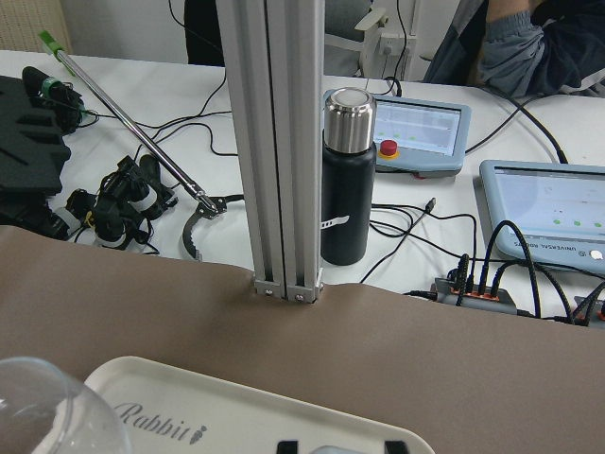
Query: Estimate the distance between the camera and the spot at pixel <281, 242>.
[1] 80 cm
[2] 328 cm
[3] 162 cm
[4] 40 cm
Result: [4] 40 cm
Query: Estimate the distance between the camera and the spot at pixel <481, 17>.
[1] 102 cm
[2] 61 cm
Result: [1] 102 cm
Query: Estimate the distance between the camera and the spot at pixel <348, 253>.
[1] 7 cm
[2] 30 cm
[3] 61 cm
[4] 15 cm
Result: [3] 61 cm
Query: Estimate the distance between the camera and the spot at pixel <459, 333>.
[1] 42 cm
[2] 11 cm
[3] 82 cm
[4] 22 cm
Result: [1] 42 cm
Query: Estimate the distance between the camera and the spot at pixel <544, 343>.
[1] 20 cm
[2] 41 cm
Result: [2] 41 cm
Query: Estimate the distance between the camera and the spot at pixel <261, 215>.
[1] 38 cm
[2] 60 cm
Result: [1] 38 cm
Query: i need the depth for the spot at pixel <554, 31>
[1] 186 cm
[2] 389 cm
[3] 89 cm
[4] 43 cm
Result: [3] 89 cm
